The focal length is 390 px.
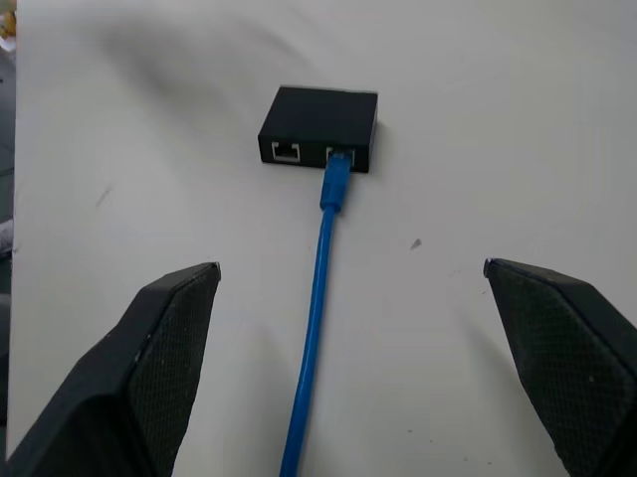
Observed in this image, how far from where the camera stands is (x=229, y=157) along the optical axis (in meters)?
0.204

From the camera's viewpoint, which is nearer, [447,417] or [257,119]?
[447,417]

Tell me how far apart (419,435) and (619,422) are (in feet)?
0.226

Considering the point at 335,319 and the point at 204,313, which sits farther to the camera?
the point at 335,319

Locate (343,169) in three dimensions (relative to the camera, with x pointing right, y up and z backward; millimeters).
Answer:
(14, 32, -179)

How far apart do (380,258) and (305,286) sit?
0.033 meters

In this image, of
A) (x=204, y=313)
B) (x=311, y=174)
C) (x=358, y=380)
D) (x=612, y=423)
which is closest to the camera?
(x=612, y=423)

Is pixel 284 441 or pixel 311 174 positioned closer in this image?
pixel 284 441

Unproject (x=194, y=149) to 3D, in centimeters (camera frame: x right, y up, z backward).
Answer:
(-6.3, 4.8, -20.8)

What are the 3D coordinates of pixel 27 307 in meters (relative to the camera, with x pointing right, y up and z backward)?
(-0.115, -0.027, -0.156)

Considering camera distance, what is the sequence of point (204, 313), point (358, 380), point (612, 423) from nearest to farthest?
point (612, 423) < point (204, 313) < point (358, 380)

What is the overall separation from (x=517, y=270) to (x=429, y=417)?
6.0 centimetres

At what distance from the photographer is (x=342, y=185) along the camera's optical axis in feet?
0.574

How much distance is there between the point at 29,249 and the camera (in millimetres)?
174

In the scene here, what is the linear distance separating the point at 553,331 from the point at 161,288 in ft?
0.248

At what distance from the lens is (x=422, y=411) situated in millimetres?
123

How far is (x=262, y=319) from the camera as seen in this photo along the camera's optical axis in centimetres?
14.4

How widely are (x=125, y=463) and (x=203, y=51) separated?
0.273 metres

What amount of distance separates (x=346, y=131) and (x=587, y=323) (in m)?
0.140

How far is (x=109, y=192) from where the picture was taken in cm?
19.2

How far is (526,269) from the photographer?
8.7cm

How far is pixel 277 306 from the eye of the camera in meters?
0.148

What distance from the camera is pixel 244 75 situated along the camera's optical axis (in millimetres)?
252
